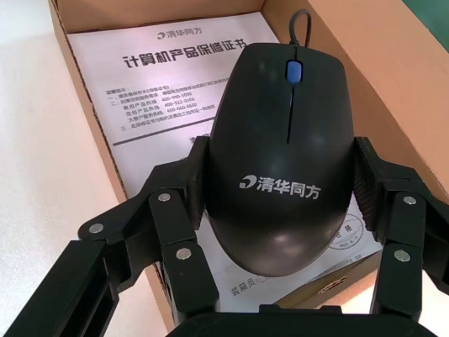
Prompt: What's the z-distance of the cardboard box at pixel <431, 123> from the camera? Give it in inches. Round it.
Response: 11 inches.

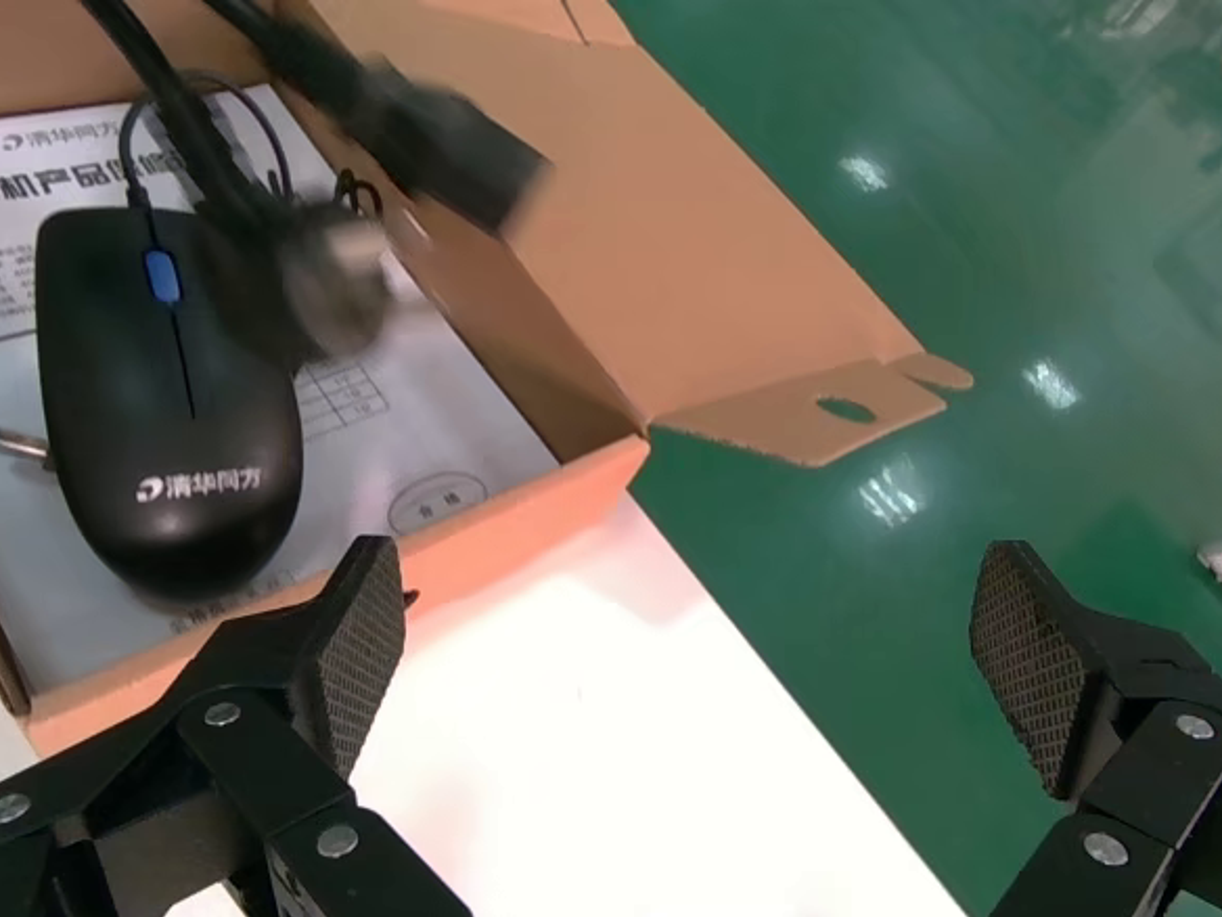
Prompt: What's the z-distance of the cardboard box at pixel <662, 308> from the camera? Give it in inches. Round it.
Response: 13 inches.

